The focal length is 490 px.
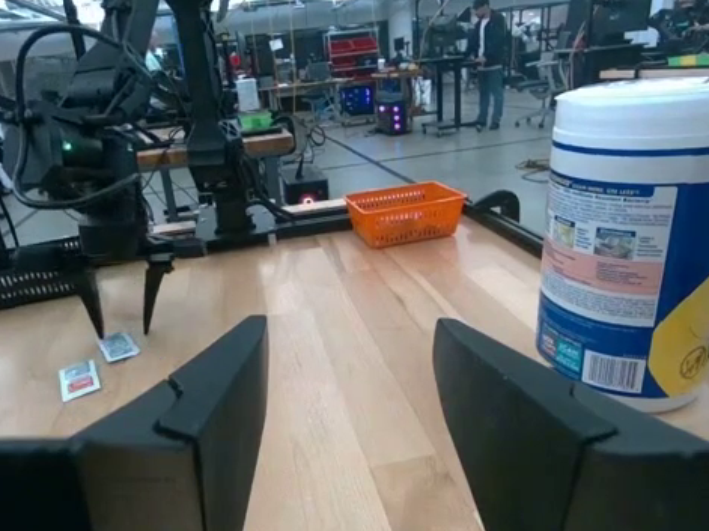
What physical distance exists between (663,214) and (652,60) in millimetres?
3262

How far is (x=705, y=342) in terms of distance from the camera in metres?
0.341

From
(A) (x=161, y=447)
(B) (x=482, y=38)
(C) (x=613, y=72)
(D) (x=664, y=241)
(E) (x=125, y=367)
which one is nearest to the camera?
(A) (x=161, y=447)

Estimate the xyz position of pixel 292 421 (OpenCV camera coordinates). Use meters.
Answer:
(-0.046, 0.115, 0.357)

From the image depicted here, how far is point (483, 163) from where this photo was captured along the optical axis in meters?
3.381

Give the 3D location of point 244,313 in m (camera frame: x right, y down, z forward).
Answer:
(-0.120, 0.052, 0.525)

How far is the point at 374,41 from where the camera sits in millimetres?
4422

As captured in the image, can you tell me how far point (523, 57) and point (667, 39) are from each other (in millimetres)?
1832

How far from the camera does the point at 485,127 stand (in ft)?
14.833

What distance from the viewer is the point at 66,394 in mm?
401

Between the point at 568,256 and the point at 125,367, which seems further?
the point at 125,367

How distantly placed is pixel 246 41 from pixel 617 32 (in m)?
2.715

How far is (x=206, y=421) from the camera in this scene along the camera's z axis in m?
0.062

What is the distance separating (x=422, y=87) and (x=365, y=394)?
4.514 metres

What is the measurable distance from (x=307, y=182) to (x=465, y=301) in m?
1.778

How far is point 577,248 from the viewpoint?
336mm

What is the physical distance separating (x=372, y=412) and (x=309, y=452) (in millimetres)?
58

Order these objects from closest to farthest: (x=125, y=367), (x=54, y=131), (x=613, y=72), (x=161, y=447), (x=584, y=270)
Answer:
1. (x=161, y=447)
2. (x=584, y=270)
3. (x=54, y=131)
4. (x=125, y=367)
5. (x=613, y=72)

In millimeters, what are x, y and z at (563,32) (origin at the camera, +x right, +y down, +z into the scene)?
(1429, -1606, 3523)

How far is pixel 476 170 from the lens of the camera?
125.68 inches

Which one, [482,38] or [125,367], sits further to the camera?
[482,38]

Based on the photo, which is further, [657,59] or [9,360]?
[657,59]

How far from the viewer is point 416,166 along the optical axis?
11.265 feet
